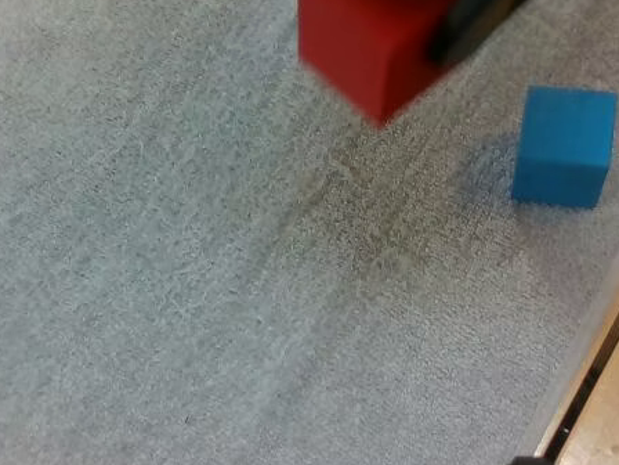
> i need the depth for point 452,424
roughly 37.6 centimeters
> Find a small red cube and give the pixel.
379,15
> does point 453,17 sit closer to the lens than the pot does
no pot visible
> At which pixel can you see a small blue cube, and how far away, in centimetres?
567,144, 38.5 centimeters
> Depth of point 325,126 from the viewer?
roughly 45.1 centimeters
